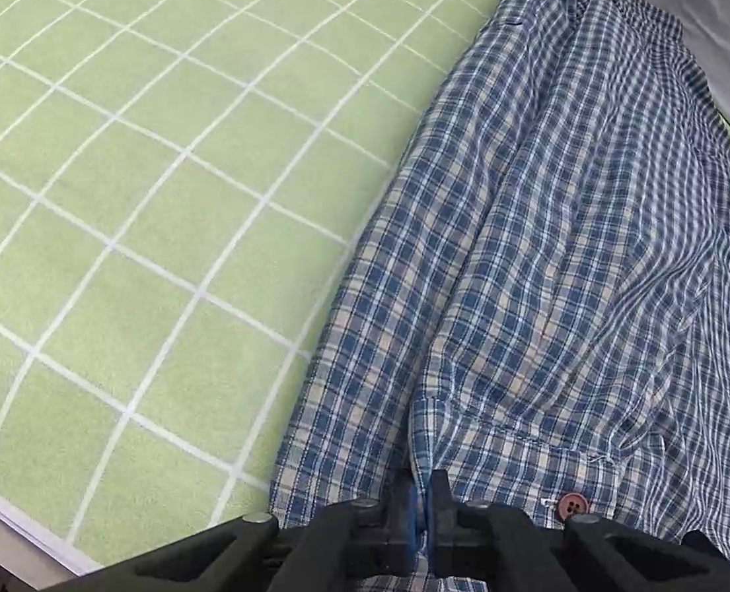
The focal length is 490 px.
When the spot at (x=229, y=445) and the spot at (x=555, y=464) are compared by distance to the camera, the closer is the spot at (x=229, y=445).
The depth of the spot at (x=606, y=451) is 7 in.
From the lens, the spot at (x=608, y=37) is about 11 in away.
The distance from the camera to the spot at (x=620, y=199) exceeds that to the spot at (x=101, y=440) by 4 in.
